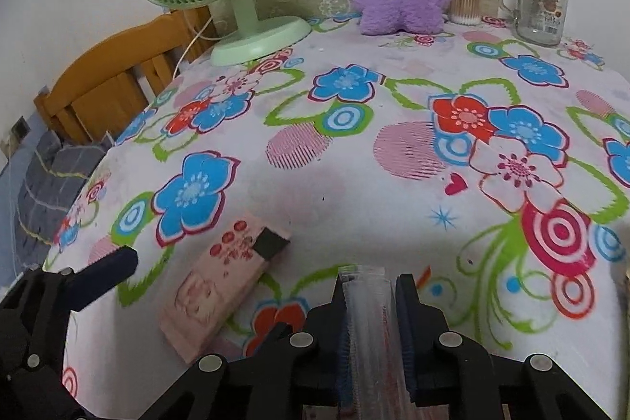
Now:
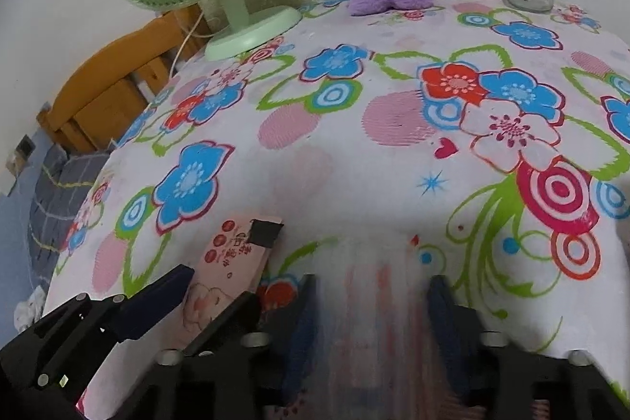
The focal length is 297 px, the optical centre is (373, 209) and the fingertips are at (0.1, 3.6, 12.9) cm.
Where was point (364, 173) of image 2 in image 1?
[375, 203]
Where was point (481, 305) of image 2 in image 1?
[489, 336]
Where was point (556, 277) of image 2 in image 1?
[554, 315]
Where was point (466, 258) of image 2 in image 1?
[475, 292]
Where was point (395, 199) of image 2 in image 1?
[406, 232]
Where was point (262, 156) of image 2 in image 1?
[270, 175]
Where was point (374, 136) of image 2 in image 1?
[384, 166]
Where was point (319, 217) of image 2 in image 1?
[329, 244]
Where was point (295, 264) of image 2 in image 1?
[306, 289]
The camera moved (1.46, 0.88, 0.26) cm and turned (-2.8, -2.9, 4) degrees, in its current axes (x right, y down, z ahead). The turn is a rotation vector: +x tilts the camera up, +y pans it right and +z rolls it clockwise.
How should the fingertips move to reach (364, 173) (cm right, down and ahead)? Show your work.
Match in image 1: (375, 203)
Lens distortion: small
With the camera's turn undone = (375, 203) rotated by (2.8, 2.9, -4) degrees = (389, 188)
Shift in x = 389 − 364 = 25 px
Pixels from centre = 389 − 373 = 16 px
Depth = (focal length × move right − pixels from centre × move ahead) / shift = (297 × 1.46 − 16 × 0.26) / 25 = (433.62 − 4.16) / 25 = 429.46 / 25 = 17.2 cm
Right of the camera = (x − centre x) × depth / focal length = (364 − 373) × 17.2 / 297 = -0.5 cm
Down from the camera = (y − centre y) × depth / focal length = (173 − 209) × 17.2 / 297 = -2.1 cm
From the fingertips = (right, down, depth) − fingertips = (-0.5, -2.1, 17.2) − (0.1, 3.6, 12.9) = (-0.6, -5.7, 4.3) cm
Between the fingers? no
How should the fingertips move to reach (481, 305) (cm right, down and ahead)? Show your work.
Match in image 1: (489, 336)
Lens distortion: too large to triangulate
Depth ≈ 11.7 cm
Right of the camera ≈ 4.7 cm
Down from the camera ≈ 4.1 cm
From the fingertips = (right, down, depth) − fingertips = (4.7, 4.1, 11.7) − (0.1, 3.6, 12.9) = (4.6, 0.5, -1.2) cm
Between the fingers? maybe
